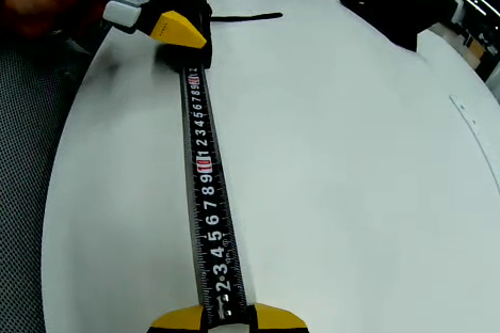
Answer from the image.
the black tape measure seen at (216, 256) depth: 12.0 cm
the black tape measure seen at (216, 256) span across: 2.3 cm
